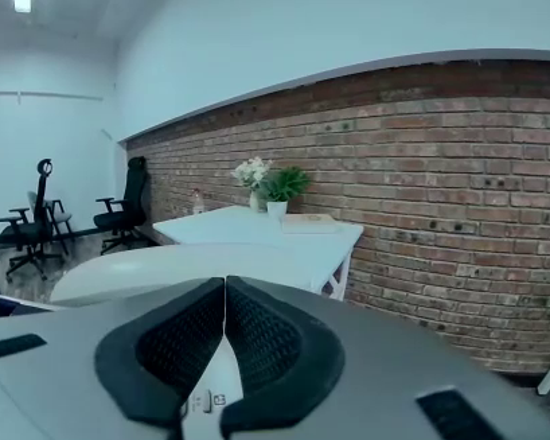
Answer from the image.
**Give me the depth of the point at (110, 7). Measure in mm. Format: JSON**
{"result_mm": 1101}

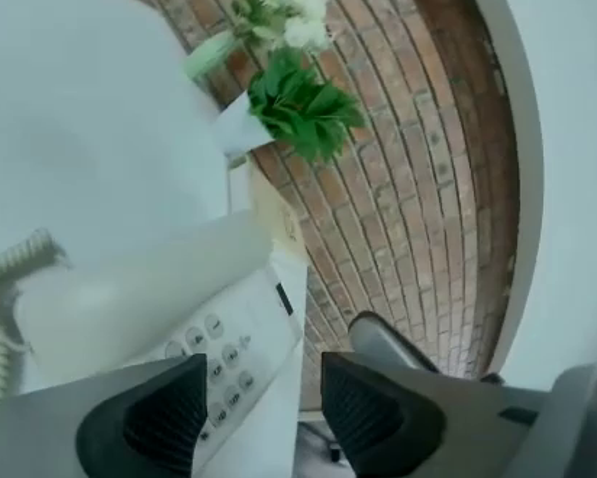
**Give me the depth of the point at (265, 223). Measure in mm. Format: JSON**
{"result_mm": 343}

